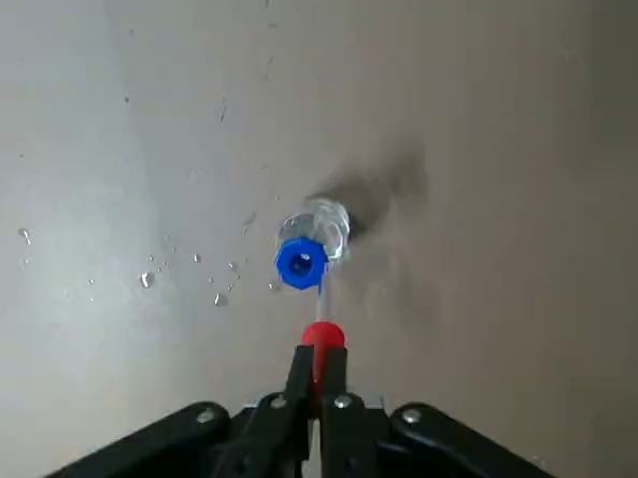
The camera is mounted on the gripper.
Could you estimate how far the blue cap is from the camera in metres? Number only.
0.294

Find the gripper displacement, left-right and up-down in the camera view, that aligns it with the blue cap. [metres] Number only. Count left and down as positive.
[0.022, -0.011]

